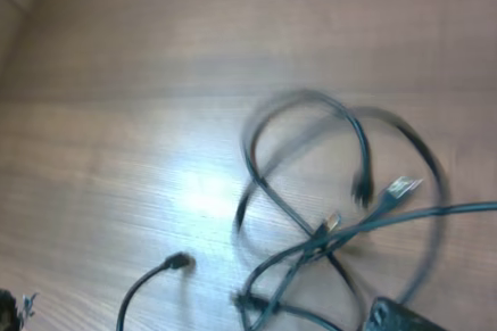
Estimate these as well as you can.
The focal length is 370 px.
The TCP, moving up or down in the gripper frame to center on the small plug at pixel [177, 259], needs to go 0.16 m down.
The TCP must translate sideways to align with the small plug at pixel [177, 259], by 0.02 m left.
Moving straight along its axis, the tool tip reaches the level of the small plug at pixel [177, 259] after 0.23 m.
